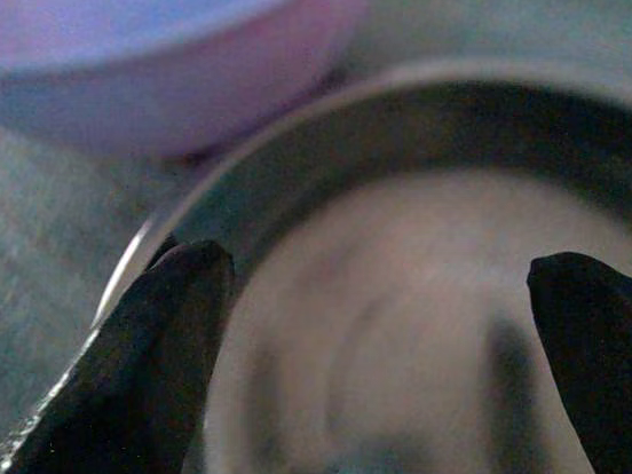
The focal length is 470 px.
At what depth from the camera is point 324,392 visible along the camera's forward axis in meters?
0.11

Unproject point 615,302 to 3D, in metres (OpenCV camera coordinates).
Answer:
(0.046, 0.010, 0.070)

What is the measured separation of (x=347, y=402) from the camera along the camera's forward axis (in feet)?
0.37

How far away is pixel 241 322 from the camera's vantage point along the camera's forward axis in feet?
0.39

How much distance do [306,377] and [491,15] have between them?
125 mm

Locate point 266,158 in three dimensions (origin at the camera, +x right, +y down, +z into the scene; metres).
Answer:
(-0.013, -0.020, 0.121)

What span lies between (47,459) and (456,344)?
0.294ft

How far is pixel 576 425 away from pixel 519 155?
0.07 m

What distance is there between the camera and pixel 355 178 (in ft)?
0.42

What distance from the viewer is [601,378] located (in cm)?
7.0

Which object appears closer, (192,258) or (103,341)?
(103,341)

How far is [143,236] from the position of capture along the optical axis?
0.12m

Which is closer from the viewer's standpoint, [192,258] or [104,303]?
[192,258]

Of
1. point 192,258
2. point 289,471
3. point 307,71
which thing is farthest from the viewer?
point 307,71

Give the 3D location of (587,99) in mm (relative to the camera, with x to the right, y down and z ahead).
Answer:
(71, -36, 118)

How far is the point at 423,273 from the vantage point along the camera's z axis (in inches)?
4.93

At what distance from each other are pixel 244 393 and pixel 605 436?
2.98 inches

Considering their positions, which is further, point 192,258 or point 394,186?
point 394,186

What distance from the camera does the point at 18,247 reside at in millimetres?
131

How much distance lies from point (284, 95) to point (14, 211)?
8.6 cm

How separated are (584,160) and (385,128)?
5.4cm

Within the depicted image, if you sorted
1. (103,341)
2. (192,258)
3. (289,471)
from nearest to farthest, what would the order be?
(103,341) → (192,258) → (289,471)

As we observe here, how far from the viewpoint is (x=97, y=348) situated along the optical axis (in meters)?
0.06
